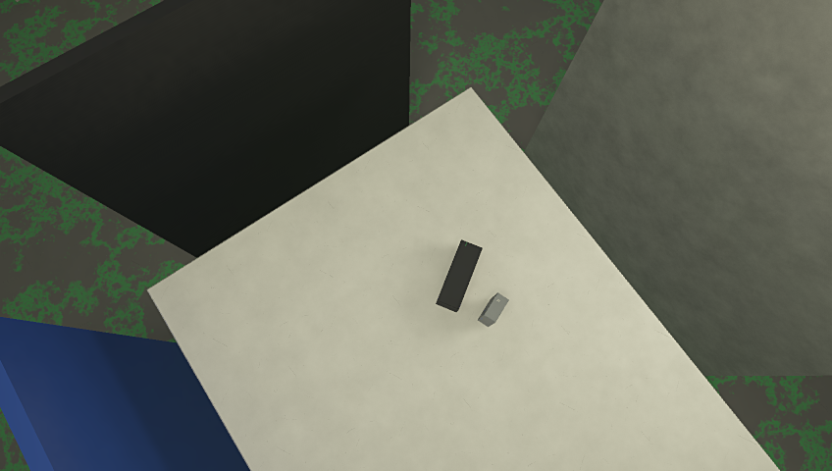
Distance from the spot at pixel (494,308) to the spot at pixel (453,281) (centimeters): 7.4
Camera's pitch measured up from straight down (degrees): 15
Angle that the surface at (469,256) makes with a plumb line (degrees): 90
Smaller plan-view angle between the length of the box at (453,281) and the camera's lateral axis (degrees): 68
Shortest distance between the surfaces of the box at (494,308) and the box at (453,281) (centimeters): 3.2
